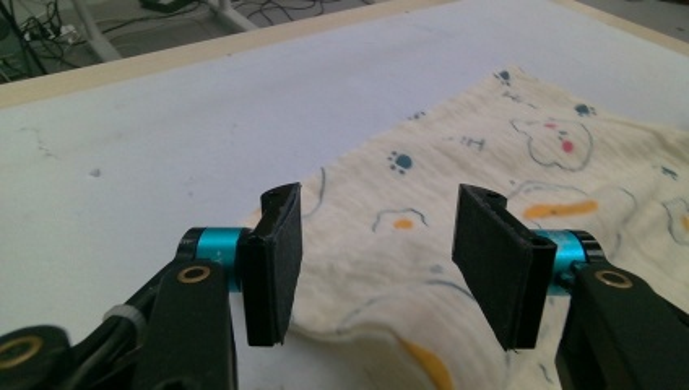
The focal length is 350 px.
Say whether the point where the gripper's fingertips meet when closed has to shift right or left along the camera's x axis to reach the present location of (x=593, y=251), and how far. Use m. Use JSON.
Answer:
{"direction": "right", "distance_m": 0.045}

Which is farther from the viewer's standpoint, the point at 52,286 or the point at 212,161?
the point at 212,161

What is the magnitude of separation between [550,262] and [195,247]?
7.4cm

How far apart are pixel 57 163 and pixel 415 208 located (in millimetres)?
209

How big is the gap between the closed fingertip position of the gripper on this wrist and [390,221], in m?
0.080

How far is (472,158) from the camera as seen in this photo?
0.231m

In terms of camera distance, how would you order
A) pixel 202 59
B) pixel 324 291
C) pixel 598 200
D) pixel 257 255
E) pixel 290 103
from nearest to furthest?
pixel 257 255 → pixel 324 291 → pixel 598 200 → pixel 290 103 → pixel 202 59

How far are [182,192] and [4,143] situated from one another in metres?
0.121

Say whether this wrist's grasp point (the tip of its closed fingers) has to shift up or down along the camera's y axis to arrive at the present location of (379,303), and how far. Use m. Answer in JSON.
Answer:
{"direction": "down", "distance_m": 0.042}

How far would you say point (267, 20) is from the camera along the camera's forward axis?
183.7cm

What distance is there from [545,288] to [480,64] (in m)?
0.292

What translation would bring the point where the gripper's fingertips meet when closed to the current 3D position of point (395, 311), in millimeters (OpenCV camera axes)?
(13, 45, 45)

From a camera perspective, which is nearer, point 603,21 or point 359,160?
point 359,160

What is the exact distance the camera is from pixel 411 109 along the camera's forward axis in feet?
0.863

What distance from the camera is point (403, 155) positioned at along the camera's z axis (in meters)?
0.229

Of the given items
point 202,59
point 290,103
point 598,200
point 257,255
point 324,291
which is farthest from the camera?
point 202,59

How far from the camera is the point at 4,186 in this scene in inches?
7.55

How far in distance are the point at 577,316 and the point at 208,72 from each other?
0.288 meters

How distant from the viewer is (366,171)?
217 millimetres

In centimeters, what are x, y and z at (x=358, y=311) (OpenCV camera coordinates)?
(0.6, 5.2, 15.7)

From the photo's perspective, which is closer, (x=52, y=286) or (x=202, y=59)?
(x=52, y=286)

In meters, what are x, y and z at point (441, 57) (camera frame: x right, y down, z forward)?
(0.087, -0.125, 0.319)

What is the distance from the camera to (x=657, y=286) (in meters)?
0.176

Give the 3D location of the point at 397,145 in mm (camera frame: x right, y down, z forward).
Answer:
(35, -33, 235)

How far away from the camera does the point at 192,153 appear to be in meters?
0.217

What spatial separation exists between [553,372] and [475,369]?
0.033 m

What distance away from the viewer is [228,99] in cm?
25.7
